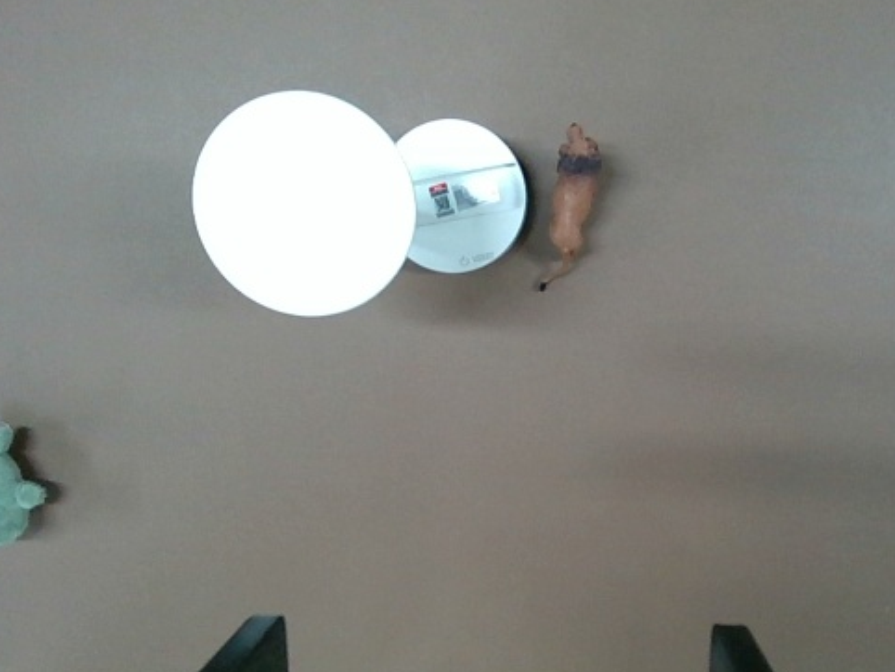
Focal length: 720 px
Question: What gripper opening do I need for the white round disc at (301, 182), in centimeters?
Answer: My estimate is 11.4 centimeters.

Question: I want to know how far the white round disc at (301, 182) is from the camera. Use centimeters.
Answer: About 38.1 centimeters from the camera.

